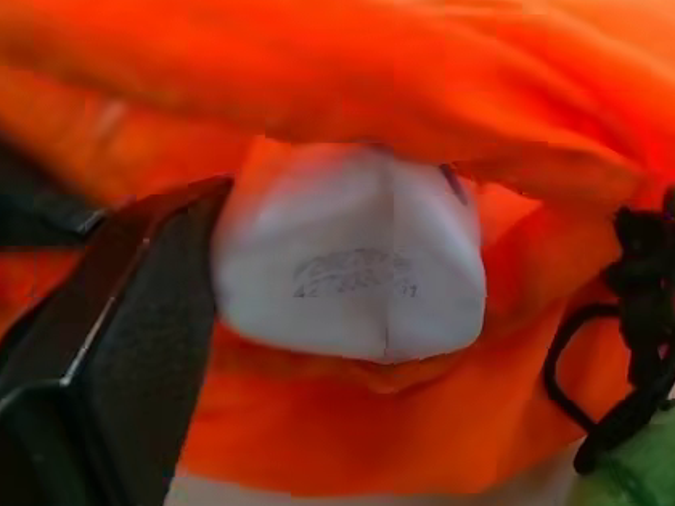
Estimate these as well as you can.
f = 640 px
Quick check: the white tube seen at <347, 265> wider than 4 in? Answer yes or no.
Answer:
No.
